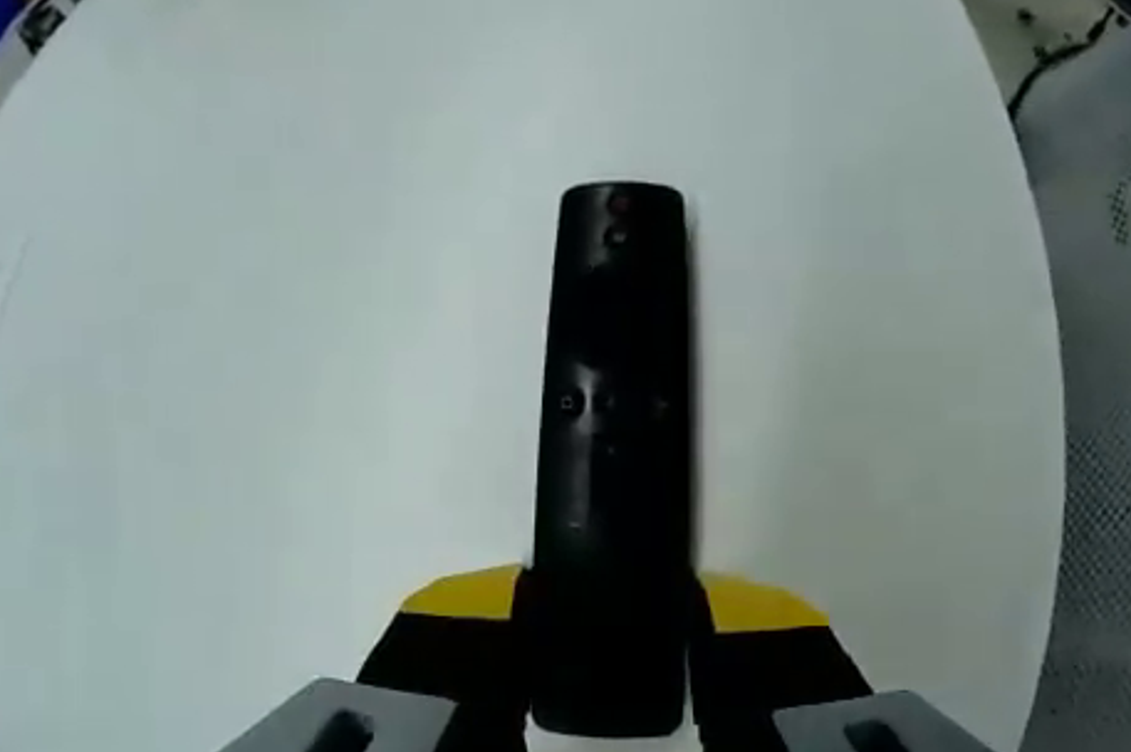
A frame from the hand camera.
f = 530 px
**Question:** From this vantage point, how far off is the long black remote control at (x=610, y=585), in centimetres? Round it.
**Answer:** 11 cm.

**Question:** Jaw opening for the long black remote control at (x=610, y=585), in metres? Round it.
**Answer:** About 0.04 m across.

